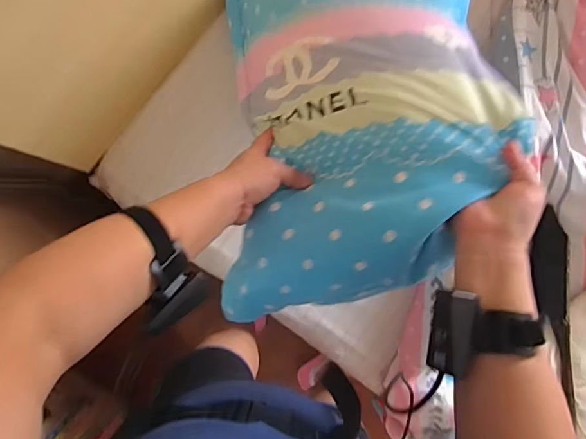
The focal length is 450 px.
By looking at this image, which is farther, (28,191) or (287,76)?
(28,191)

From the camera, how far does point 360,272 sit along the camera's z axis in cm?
45.6

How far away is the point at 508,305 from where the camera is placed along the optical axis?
15.12 inches

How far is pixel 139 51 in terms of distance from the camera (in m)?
0.705

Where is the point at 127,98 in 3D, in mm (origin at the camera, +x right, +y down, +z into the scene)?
(-280, -206, 764)

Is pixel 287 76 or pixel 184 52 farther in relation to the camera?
pixel 184 52

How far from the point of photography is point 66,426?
3.471 feet

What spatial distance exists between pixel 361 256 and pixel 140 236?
0.679ft

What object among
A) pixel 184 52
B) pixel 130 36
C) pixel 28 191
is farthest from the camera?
pixel 28 191

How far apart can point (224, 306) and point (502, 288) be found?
306 mm

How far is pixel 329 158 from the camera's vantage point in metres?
0.493

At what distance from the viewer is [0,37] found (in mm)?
504

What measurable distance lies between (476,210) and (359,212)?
10.9 cm

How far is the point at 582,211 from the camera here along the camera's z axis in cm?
82.6

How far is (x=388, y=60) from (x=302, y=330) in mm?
528

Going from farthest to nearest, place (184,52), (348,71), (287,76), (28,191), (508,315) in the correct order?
(28,191) → (184,52) → (287,76) → (348,71) → (508,315)

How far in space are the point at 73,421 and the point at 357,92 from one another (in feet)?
3.350

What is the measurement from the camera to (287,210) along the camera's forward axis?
0.493 metres

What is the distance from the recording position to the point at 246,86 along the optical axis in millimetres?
679

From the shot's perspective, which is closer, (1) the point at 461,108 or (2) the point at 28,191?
(1) the point at 461,108

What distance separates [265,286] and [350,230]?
122mm

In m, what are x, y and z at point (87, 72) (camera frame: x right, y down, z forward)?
(-0.294, -0.211, 0.646)

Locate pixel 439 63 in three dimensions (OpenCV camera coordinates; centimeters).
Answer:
(16.6, -17.7, 49.5)
